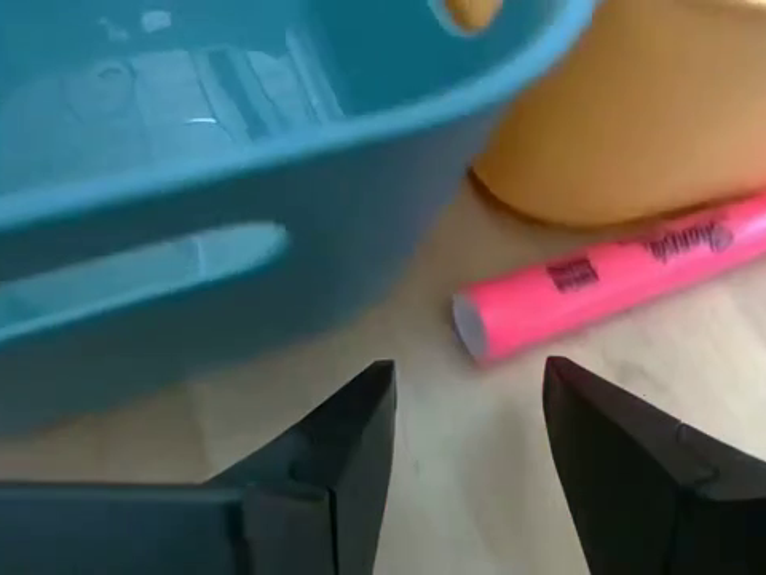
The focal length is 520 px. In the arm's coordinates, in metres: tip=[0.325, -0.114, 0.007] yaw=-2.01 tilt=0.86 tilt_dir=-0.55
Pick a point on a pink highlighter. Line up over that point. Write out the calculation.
Pink highlighter: pixel (651, 265)
Spot straight below the gripper: (452, 400)
Offset right in the image ≈ 0.047 m
Offset up in the image ≈ 0.030 m
Image right, in the arm's axes = (cos(yaw), sin(yaw)) = (cos(-2.01), sin(-2.01)) = (-0.425, -0.905)
Image up, in the arm's axes = (-sin(yaw), cos(yaw)) = (0.905, -0.425)
Move = offset right × image right + offset up × image up = 0.047 × (-0.425, -0.905) + 0.030 × (0.905, -0.425) = (0.007, -0.055) m
Goal = tip + move = (0.325, -0.114) + (0.007, -0.055) = (0.332, -0.169) m
Length of the move = √(0.007² + (-0.055)²) = 0.055 m
Lined up before moving (within 0.02 m)? 0.055 ≥ 0.02, so no
